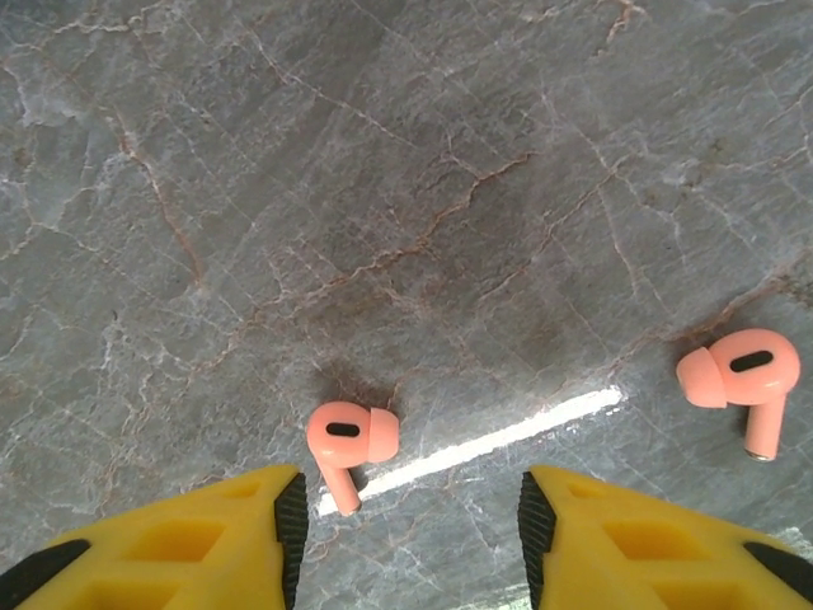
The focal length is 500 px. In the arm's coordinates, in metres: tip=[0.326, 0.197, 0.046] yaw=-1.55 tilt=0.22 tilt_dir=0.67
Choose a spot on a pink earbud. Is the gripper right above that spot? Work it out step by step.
Pink earbud: at (752, 367)
Going straight down, the gripper lands at: (430, 409)
Gap right in the image: about 0.066 m
Gap up in the image: about 0.020 m
Image right, in the arm's axes = (cos(yaw), sin(yaw)) = (cos(-1.55), sin(-1.55)) = (0.021, -1.000)
Image up, in the arm's axes = (-sin(yaw), cos(yaw)) = (1.000, 0.021)
Move = gap right * image right + gap up * image up = 0.066 * (0.021, -1.000) + 0.020 * (1.000, 0.021) = (0.021, -0.066) m
New position = tip + move = (0.326, 0.197) + (0.021, -0.066) = (0.347, 0.131) m
Distance to move = sqrt(0.021^2 + (-0.066)^2) = 0.069 m
Lined up (within 0.02 m)? 0.069 >= 0.02, so no
